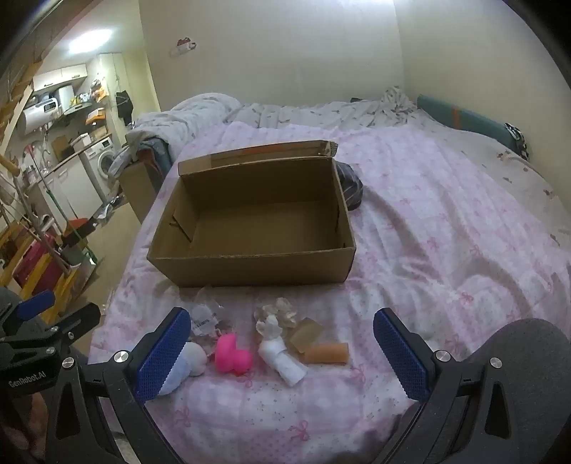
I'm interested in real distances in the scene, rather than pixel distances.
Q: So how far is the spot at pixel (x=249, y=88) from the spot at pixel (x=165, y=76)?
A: 0.757 metres
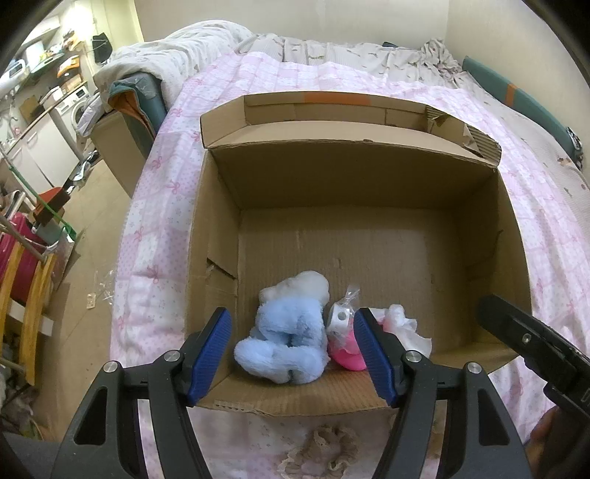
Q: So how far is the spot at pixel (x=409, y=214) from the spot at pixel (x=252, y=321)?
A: 0.215 metres
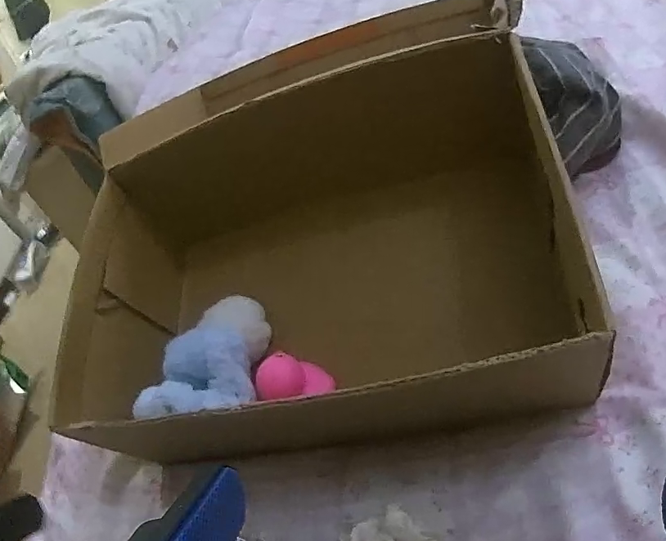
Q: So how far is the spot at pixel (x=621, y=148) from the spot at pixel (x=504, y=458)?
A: 0.259 metres
